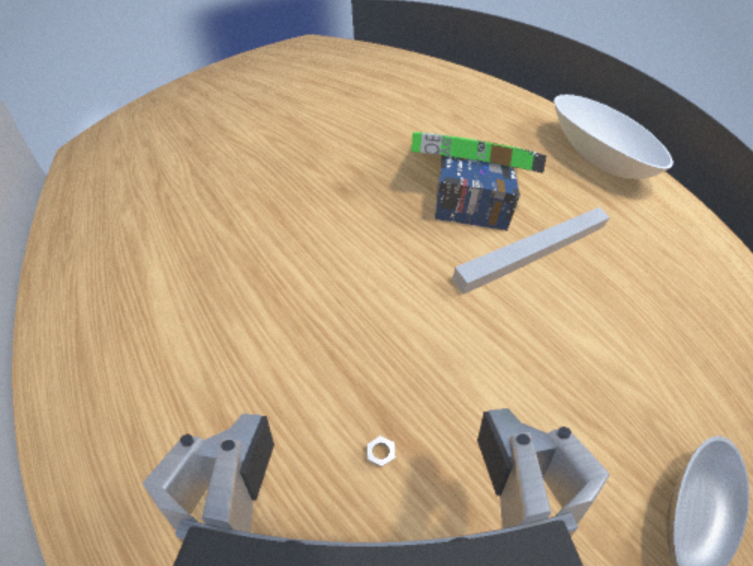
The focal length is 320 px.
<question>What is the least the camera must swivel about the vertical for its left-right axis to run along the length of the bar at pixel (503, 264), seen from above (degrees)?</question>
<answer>26</answer>
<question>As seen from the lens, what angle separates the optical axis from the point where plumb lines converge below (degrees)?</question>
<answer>36</answer>
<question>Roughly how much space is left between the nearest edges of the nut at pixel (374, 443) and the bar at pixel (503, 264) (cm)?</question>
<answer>10</answer>
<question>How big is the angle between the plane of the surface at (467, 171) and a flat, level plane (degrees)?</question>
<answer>0</answer>
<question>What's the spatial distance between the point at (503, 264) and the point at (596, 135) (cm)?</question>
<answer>32</answer>
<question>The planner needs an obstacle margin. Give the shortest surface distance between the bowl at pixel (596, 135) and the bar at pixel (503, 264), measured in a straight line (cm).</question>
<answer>7</answer>
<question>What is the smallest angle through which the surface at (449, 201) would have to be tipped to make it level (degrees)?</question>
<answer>90</answer>
